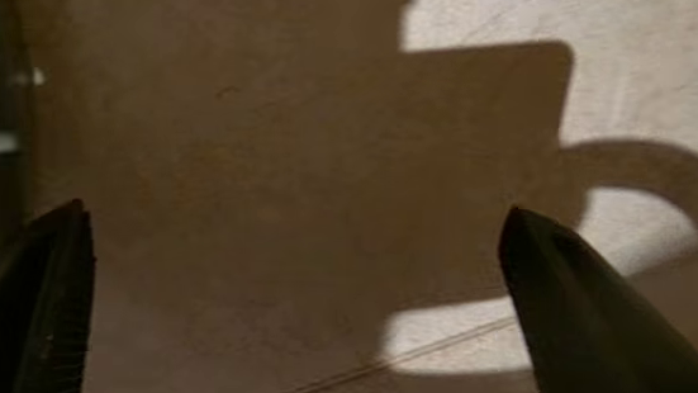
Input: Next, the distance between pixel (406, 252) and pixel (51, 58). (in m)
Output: 0.076
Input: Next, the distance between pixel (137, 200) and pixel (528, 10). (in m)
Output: 0.074
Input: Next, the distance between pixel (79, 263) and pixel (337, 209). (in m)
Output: 0.057
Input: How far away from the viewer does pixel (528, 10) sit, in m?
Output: 0.145
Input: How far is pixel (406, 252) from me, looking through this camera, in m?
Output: 0.162
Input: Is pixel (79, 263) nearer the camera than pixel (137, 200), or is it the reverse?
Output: pixel (79, 263)
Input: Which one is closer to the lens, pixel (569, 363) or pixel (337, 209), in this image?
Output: pixel (569, 363)
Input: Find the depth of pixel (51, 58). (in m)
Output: 0.124
